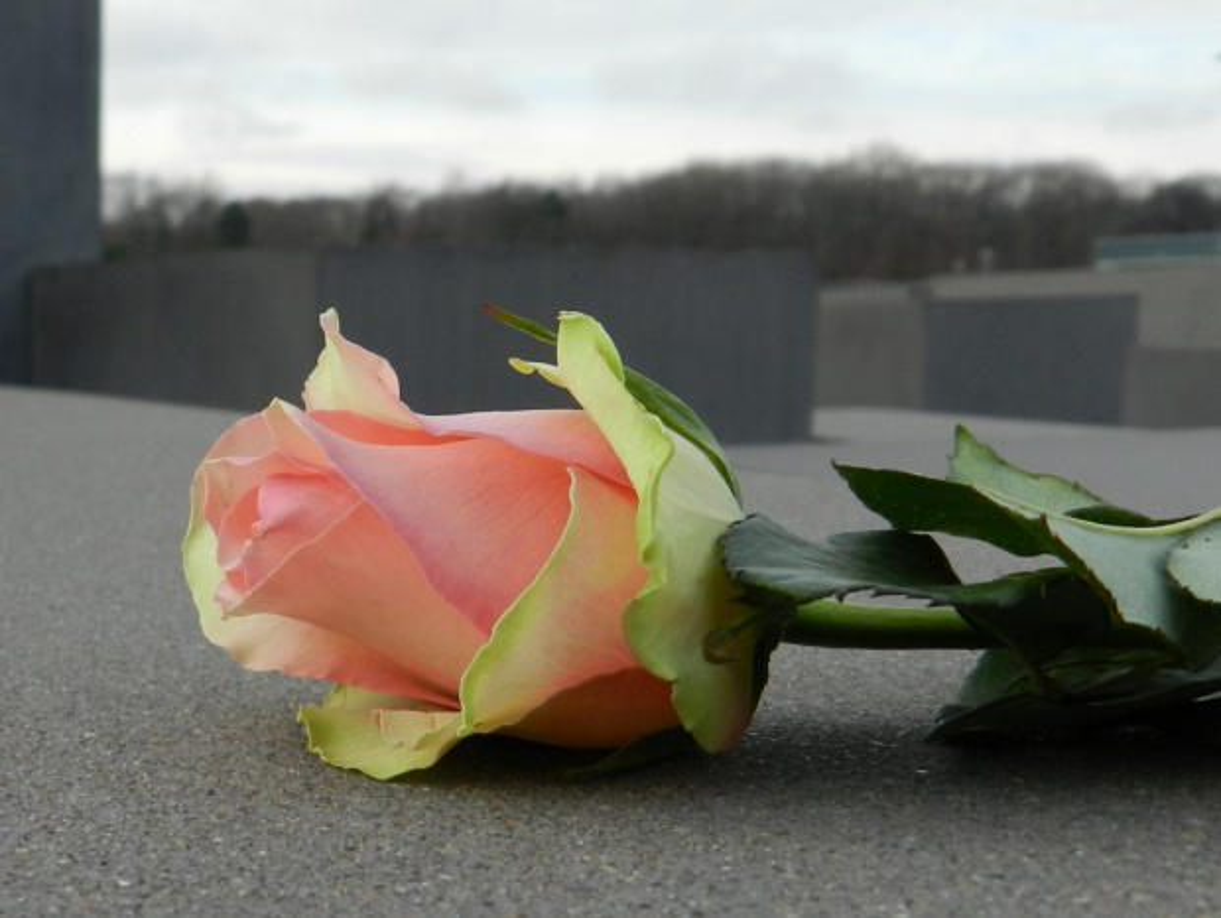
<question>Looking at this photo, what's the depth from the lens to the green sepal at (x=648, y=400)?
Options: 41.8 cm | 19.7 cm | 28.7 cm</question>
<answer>28.7 cm</answer>
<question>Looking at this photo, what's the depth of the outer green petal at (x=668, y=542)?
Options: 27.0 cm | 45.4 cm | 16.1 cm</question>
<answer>27.0 cm</answer>
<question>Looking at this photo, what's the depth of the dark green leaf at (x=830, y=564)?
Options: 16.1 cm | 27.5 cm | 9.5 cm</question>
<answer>27.5 cm</answer>
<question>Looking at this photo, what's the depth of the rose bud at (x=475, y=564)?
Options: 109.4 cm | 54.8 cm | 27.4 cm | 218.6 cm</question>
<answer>27.4 cm</answer>
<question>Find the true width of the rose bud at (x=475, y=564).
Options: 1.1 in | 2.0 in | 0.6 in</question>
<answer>2.0 in</answer>
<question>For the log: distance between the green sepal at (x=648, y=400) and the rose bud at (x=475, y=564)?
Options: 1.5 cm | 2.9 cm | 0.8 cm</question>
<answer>2.9 cm</answer>
